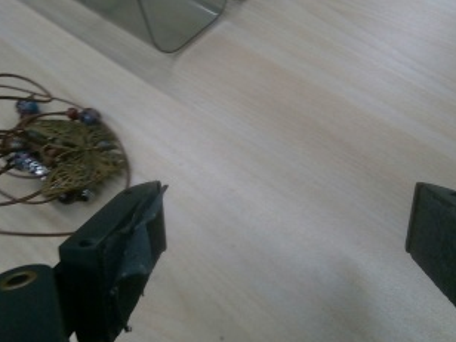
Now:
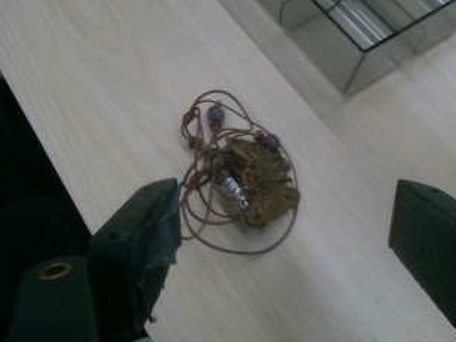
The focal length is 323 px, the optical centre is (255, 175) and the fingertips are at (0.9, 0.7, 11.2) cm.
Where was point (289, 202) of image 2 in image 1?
[109, 167]
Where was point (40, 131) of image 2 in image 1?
out of view
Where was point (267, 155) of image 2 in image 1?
[79, 128]
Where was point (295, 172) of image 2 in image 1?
[122, 139]
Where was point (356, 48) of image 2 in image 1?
out of view
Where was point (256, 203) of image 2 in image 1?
[55, 173]
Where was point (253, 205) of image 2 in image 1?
[51, 175]
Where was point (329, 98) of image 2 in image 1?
[155, 61]
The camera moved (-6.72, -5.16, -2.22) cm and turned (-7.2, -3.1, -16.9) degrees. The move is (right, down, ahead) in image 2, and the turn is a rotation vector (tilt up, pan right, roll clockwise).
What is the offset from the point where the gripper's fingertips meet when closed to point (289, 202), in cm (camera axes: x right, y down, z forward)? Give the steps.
Same point in image 1: (109, 167)
Lens distortion: small
Corrected for the turn = (109, 167) rotated by (7.2, 3.1, 16.9) degrees = (141, 88)
Disparity in x = 141 − 289 = -148 px
Pixels from centre = 141 − 255 = -114 px
Depth = (focal length × move right − pixels from centre × move ahead) / disparity = (323 × (-6.72) − (-114) × (-2.22)) / (-148) = (-2170.56 − 253.08) / (-148) = -2423.64 / (-148) = 16.4 cm
Right of the camera = (x − centre x) × depth / focal length = (289 − 255) × 16.4 / 323 = 1.7 cm
Down from the camera = (y − centre y) × depth / focal length = (202 − 175) × 16.4 / 323 = 1.4 cm
Offset = (right, down, depth) − fingertips = (1.7, 1.4, 16.4) − (0.9, 0.7, 11.2) = (0.8, 0.7, 5.2) cm
Would the fingertips close on that exact spot? no
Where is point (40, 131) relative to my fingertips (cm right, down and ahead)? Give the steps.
Same point in image 1: out of view, so can't triangulate
Estimated depth ≈ 17.7 cm
Right of the camera = (x − centre x) × depth / focal length = (40 − 255) × 17.7 / 323 = -11.8 cm
Down from the camera = (y − centre y) × depth / focal length = (131 − 175) × 17.7 / 323 = -2.4 cm
Offset = (right, down, depth) − fingertips = (-11.8, -2.4, 17.7) − (0.9, 0.7, 11.2) = (-12.7, -3.1, 6.5) cm
Would the fingertips close on that exact spot? no
